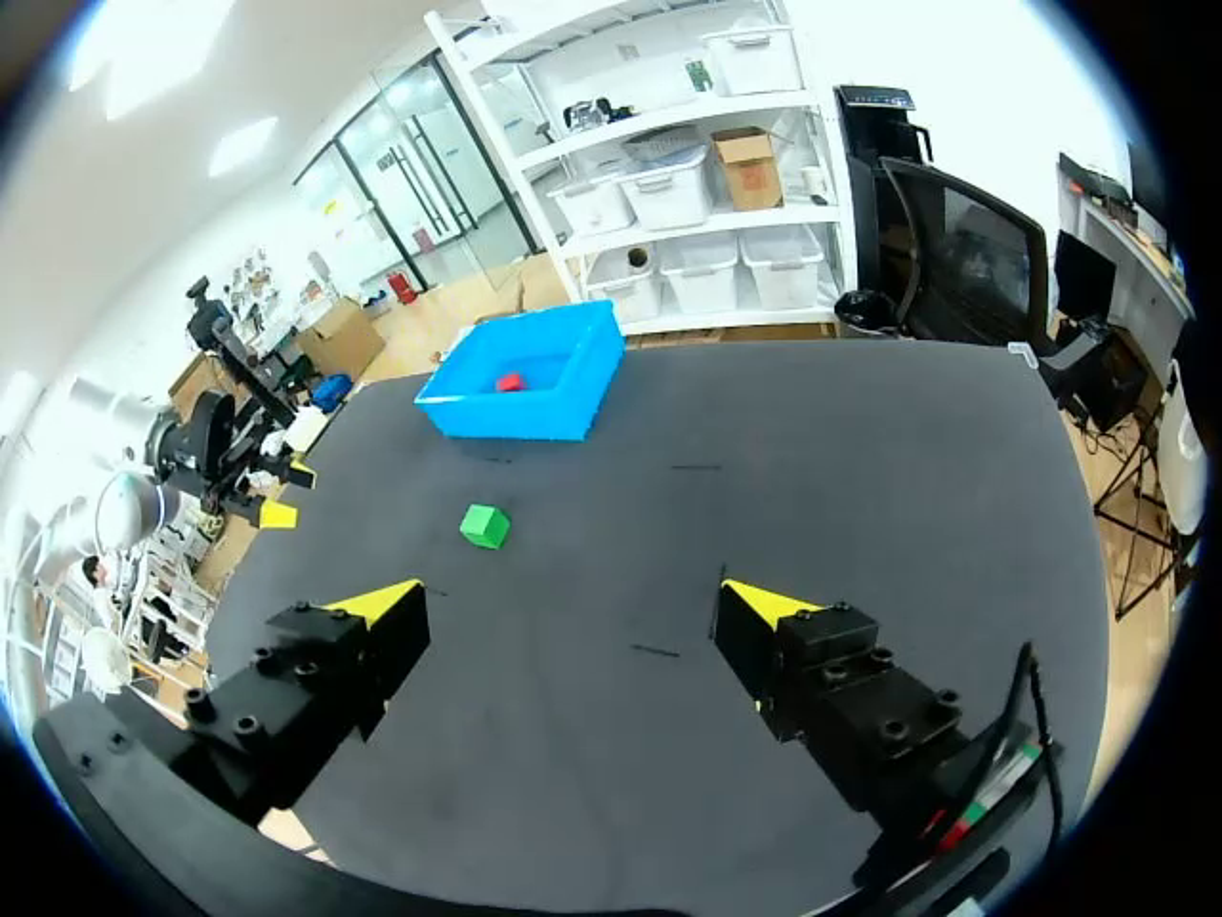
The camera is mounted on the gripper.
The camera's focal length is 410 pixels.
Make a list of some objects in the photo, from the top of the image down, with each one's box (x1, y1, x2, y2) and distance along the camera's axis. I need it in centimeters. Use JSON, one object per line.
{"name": "brown cardboard box", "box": [712, 128, 783, 210], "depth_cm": 93.3}
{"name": "white plastic storage box", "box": [611, 145, 712, 229], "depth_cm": 109.4}
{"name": "white plastic storage box", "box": [548, 162, 636, 235], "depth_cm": 130.7}
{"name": "white storage shelf", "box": [559, 203, 840, 258], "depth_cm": 114.3}
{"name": "white plastic storage box", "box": [739, 225, 838, 311], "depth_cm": 121.5}
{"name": "white plastic storage box", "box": [659, 233, 739, 313], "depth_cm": 135.5}
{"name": "white plastic storage box", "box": [586, 246, 661, 327], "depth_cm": 153.2}
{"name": "black trash can", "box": [834, 290, 897, 338], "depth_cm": 112.7}
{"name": "brown cardboard box", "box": [294, 298, 384, 380], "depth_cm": 290.5}
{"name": "blue plastic bin", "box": [414, 300, 624, 441], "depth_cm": 53.6}
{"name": "green cube", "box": [460, 504, 510, 550], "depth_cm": 35.2}

